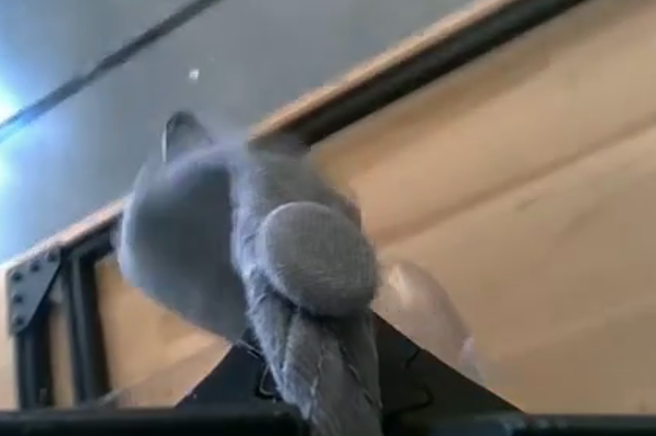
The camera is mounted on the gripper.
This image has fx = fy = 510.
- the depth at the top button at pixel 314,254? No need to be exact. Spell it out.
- three inches
